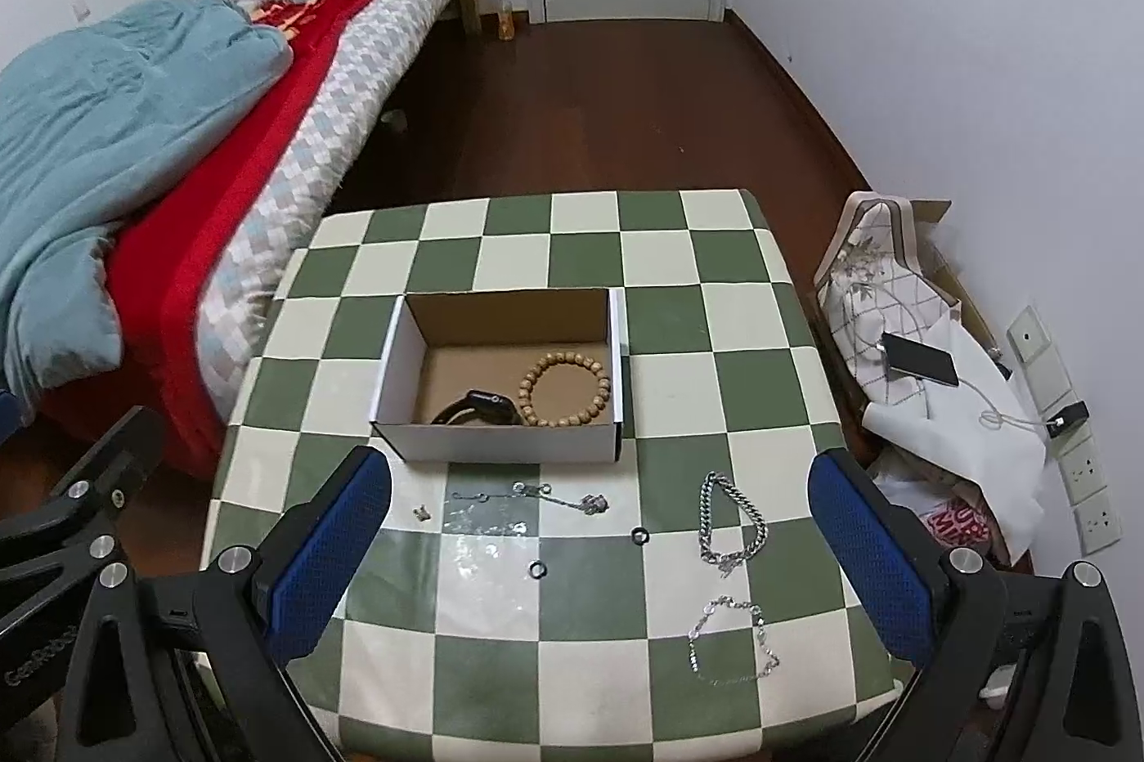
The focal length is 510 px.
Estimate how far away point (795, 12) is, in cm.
145.1
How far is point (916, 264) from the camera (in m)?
0.852
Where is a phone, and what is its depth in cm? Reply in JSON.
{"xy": [912, 358], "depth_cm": 70.9}
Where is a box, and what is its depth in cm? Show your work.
Location: (449, 343)
Edges: (497, 292), (497, 463)
Span in pixels = 463 - 292 = 171 px
Actual span ≈ 13.8 cm
Distance = focal length * actual span / span in pixels = 510 * 13.8 / 171 = 41.2 cm
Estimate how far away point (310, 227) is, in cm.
63.1
